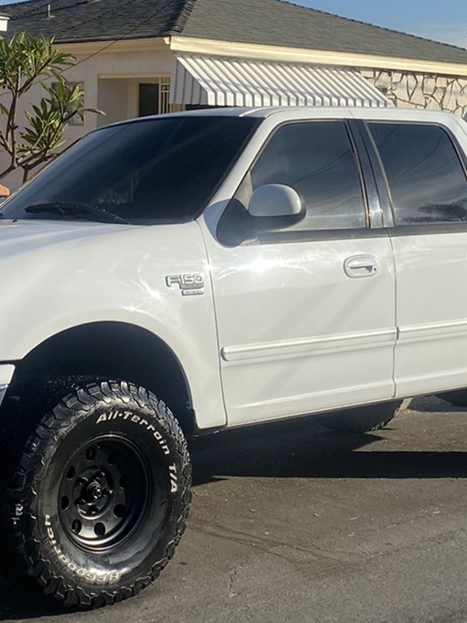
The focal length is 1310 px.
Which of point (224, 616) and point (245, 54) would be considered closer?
point (224, 616)

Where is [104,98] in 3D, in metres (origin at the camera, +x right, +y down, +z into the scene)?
(-1.96, -3.24, 19.79)

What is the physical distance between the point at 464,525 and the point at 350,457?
5.37 feet

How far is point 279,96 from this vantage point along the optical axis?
1895 centimetres

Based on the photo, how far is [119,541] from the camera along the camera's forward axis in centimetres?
527

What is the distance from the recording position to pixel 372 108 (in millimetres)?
6757

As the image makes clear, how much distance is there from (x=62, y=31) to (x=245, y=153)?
1560 cm

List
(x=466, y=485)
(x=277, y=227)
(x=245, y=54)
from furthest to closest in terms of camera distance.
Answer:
(x=245, y=54) > (x=466, y=485) > (x=277, y=227)

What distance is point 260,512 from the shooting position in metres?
6.69

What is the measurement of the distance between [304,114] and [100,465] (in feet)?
6.70

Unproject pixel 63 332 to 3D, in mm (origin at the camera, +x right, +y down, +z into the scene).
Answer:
(-664, 80, 5109)

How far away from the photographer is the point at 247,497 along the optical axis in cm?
701

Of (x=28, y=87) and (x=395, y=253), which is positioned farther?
(x=28, y=87)

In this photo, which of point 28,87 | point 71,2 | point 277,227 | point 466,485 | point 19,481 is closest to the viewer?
point 19,481

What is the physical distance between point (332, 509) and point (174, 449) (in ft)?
5.77

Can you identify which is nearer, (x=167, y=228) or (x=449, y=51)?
(x=167, y=228)

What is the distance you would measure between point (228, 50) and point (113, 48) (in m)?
1.68

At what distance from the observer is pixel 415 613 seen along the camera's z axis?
5.18 metres

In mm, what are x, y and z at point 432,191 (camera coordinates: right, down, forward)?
(1020, -620, 6755)

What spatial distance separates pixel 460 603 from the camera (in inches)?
209

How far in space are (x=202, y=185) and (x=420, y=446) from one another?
3.24 m

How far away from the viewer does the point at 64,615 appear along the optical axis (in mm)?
5109

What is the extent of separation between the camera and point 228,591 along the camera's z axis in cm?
542
